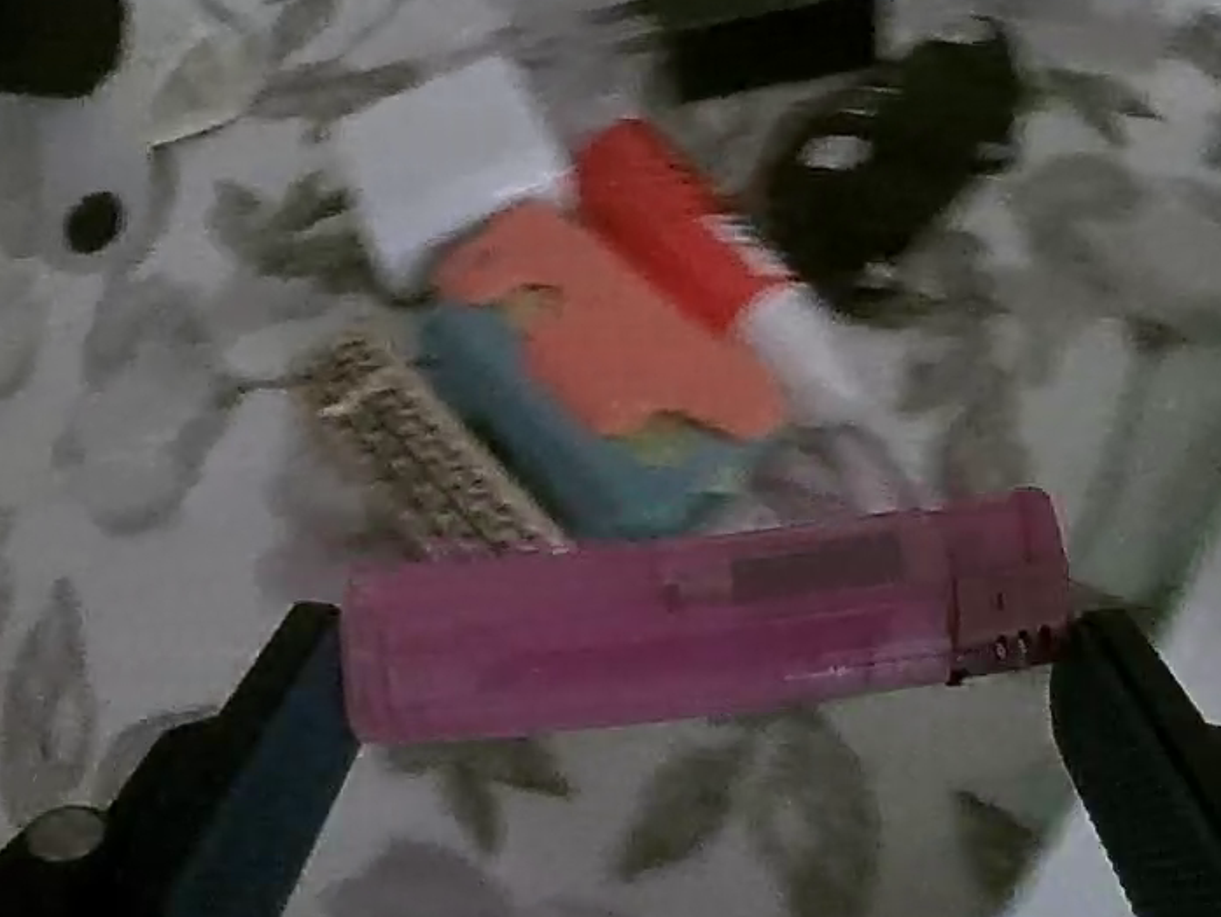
Edge to edge, the pink lighter @ (761, 620) spans 1.9 cm.
The pink lighter @ (761, 620) is at a depth of 11.0 cm.
